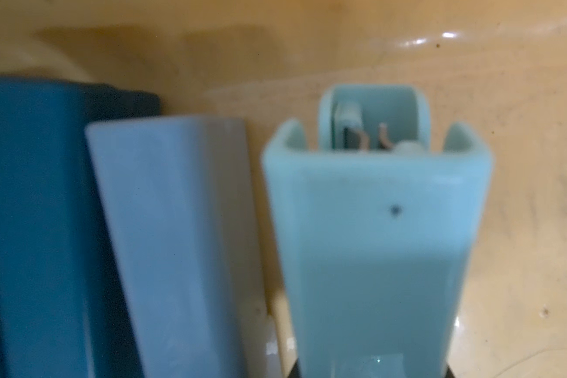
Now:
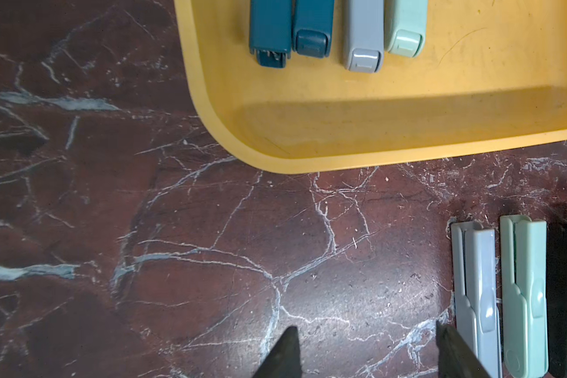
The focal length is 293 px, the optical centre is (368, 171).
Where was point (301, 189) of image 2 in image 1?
out of view
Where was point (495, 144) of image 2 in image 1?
out of view
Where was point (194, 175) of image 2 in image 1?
out of view
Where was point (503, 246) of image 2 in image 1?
out of view
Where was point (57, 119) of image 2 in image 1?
out of view
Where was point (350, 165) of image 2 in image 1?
out of view
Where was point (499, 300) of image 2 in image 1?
out of view
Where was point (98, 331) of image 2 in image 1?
out of view
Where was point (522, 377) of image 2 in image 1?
out of view
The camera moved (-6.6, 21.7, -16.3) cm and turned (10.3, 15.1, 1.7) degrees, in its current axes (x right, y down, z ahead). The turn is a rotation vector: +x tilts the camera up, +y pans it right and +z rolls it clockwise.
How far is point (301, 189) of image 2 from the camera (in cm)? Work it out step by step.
In image 1: out of view, so can't triangulate
Depth ≈ 23.6 cm
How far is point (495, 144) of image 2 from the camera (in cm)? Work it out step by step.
In image 1: out of view, so can't triangulate
Depth ≈ 20.5 cm
